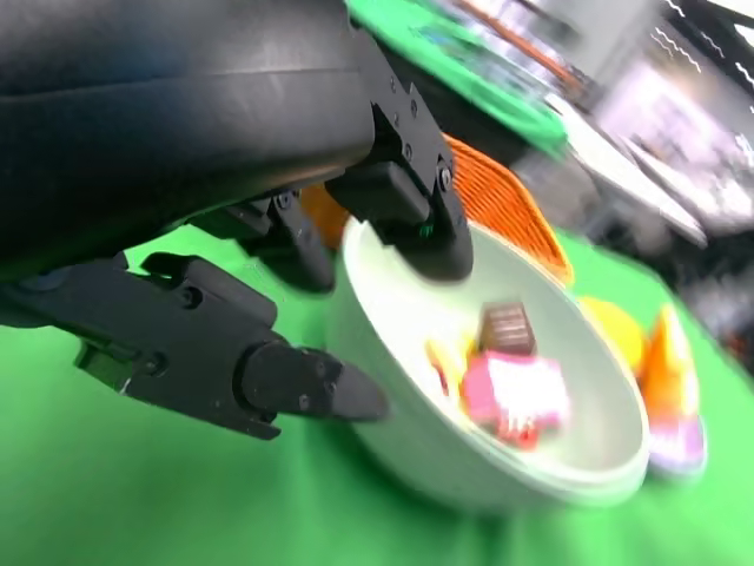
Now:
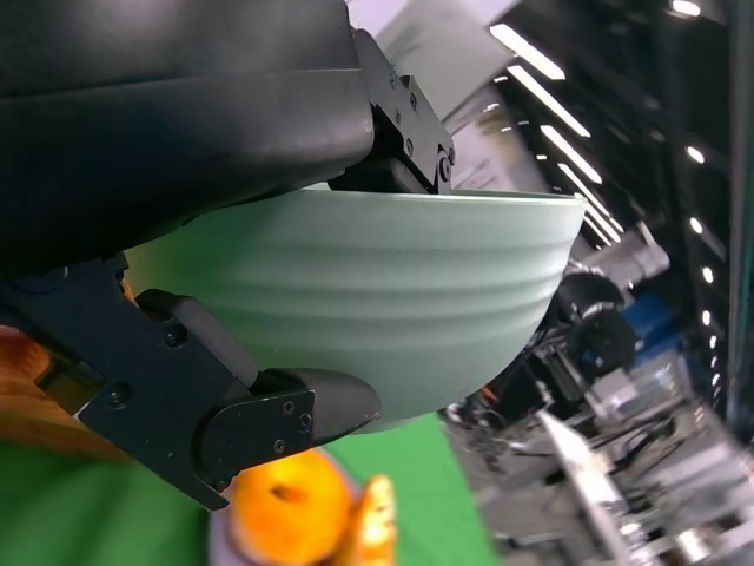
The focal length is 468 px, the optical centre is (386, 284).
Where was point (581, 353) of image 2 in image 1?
out of view
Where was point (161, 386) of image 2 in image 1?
on the gripper
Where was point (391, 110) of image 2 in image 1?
on the gripper
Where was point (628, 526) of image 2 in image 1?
out of view
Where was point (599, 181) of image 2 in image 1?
out of view
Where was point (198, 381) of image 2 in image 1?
on the gripper
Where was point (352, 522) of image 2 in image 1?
[656, 345]
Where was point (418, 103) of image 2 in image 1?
on the gripper
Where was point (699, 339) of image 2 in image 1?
out of view
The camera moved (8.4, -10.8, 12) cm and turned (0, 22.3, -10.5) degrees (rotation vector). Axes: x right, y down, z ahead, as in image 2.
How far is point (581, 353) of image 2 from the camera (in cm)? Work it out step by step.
In image 1: out of view, so can't triangulate
Depth by eye ≈ 340.4 cm
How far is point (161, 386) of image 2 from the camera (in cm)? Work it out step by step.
In image 1: it moves with the camera, so can't triangulate
Depth by eye ≈ 6.8 cm
